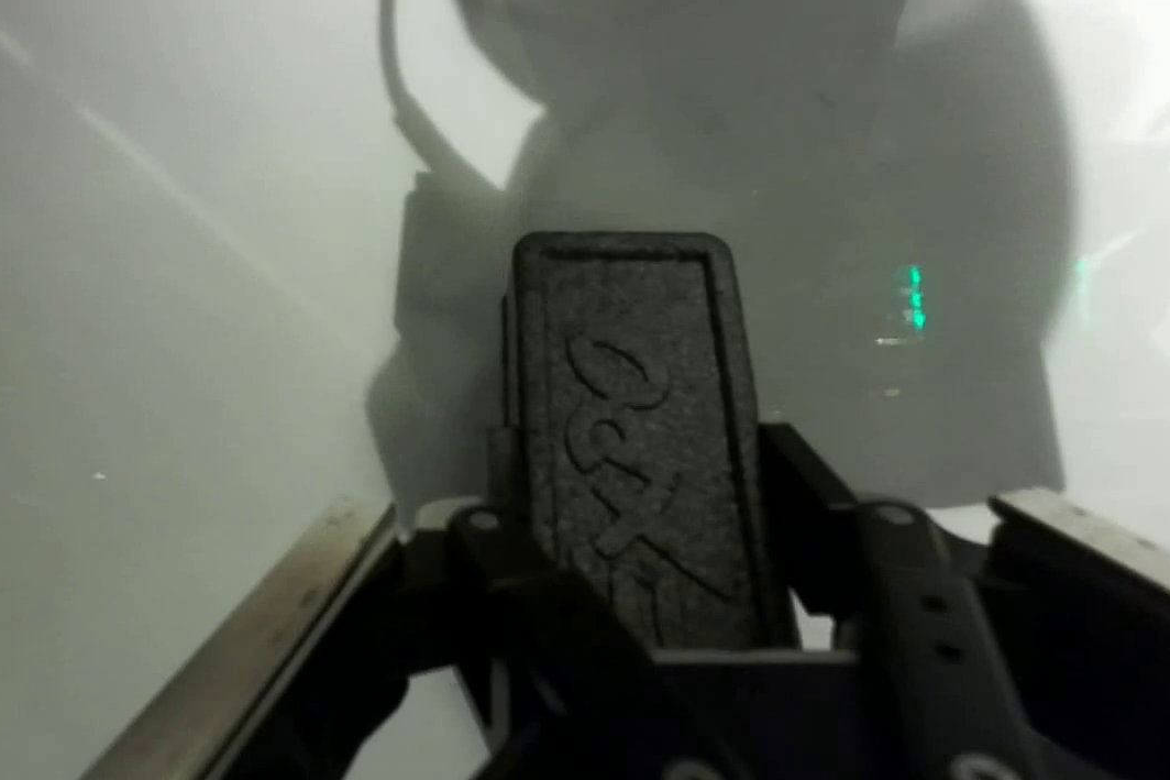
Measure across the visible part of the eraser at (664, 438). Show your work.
Real span: about 4.7 cm
Opposite edges: (518, 463), (756, 423)
Span in pixels = sqrt((756 - 518)^2 + (463 - 423)^2) = 241 px
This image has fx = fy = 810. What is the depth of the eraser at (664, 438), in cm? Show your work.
Depth = focal length * real span / span in pixels = 810 * 4.7 / 241 = 15.8 cm
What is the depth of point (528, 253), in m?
0.170
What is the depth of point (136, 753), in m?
0.079
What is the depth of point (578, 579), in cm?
10.1
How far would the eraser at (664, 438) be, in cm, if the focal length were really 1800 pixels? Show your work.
Depth = focal length * real span / span in pixels = 1800 * 4.7 / 241 = 35.1 cm
